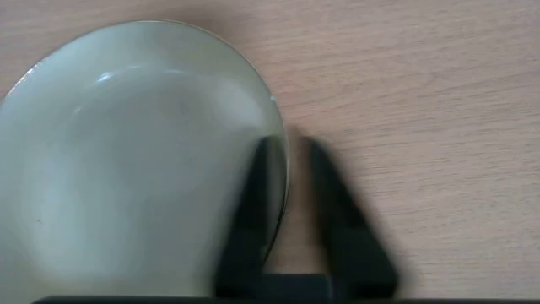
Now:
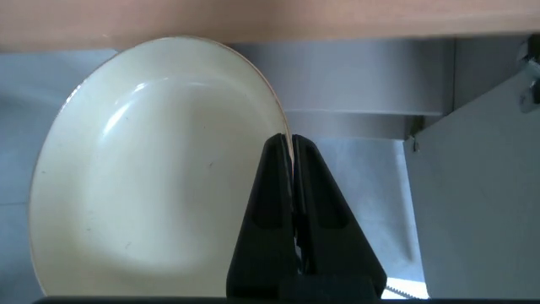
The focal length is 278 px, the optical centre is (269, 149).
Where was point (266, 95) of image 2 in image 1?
moved
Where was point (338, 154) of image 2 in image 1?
hidden
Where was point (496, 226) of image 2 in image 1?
out of view
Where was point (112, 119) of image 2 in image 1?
moved
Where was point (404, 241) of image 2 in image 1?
out of view
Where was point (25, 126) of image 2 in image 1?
out of view
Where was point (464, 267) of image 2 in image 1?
out of view
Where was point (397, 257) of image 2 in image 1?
out of view
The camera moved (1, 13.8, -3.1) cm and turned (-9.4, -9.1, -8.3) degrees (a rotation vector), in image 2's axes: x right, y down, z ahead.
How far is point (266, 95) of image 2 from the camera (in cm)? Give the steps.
Match in image 1: it moved, so can't triangulate
Estimated depth ≈ 13.3 cm
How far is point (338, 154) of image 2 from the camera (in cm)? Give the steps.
Match in image 1: hidden, so can't triangulate
Estimated depth ≈ 89.2 cm
